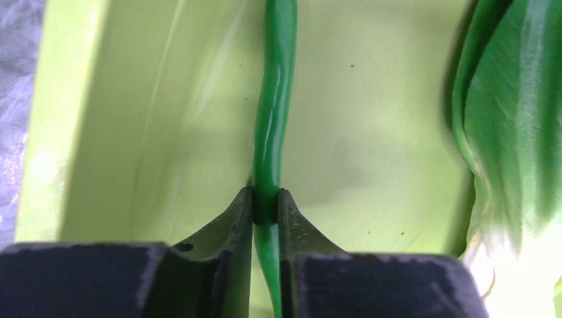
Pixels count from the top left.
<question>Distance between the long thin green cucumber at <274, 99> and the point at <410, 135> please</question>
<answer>approx. 7.9 cm</answer>
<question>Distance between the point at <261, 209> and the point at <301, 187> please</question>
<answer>approx. 2.6 cm</answer>
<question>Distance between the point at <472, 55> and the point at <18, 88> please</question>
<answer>approx. 19.6 cm</answer>
